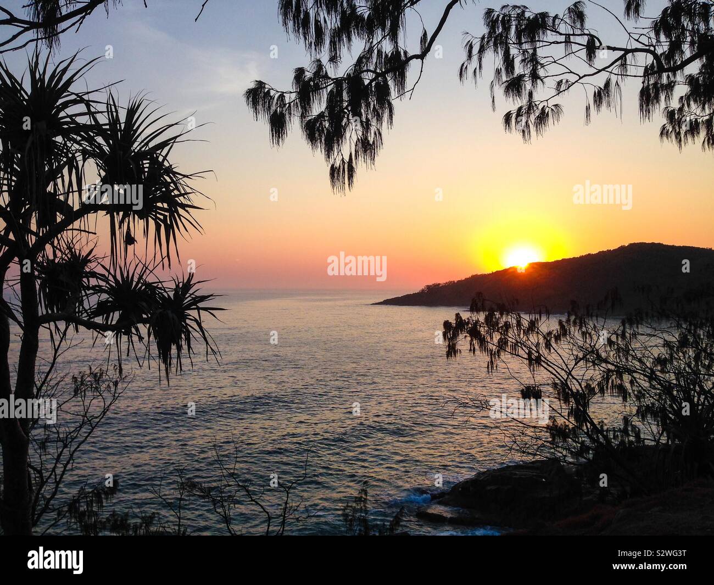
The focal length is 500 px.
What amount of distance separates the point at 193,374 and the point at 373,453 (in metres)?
29.3

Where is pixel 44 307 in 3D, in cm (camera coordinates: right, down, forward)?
(-440, 22, 699)

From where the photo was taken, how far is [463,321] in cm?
850

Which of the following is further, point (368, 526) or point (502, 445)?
point (502, 445)

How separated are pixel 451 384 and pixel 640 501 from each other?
33952 mm

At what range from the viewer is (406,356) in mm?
63969

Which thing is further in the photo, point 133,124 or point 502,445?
point 502,445

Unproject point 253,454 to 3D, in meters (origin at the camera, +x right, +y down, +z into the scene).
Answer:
(-4.90, 7.66, 23.47)

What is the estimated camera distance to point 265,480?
1981 cm

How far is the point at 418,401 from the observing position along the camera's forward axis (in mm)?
36312

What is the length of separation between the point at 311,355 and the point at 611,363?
179 feet

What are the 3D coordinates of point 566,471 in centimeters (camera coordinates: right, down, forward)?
(765, 654, 1812)

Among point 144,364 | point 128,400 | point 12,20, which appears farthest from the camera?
point 144,364

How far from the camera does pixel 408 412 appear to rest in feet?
107

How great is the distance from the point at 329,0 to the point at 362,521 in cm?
1441

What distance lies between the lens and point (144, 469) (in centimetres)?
2139

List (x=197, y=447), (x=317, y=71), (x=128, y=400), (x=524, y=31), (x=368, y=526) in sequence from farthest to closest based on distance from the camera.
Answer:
(x=128, y=400)
(x=197, y=447)
(x=368, y=526)
(x=524, y=31)
(x=317, y=71)

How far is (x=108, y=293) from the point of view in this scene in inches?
273

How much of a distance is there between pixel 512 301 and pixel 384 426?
854 inches

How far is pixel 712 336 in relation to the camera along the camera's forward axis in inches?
399

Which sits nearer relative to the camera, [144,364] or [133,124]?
[133,124]

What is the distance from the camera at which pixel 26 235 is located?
624 cm

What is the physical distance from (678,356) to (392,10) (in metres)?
9.25
